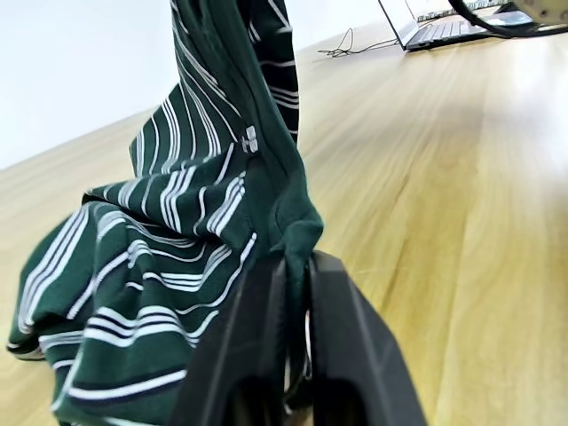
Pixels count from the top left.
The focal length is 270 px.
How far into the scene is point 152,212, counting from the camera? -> around 0.159 m
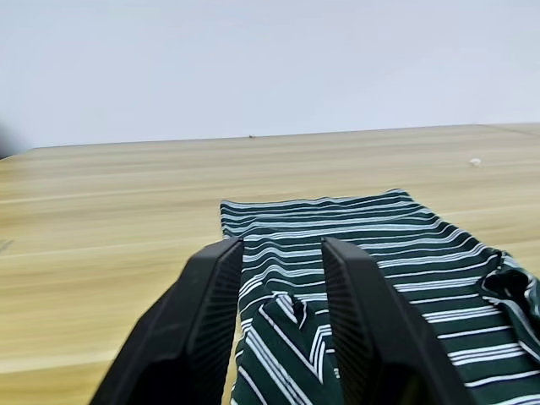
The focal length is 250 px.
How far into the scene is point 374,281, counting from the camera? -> around 0.065 m
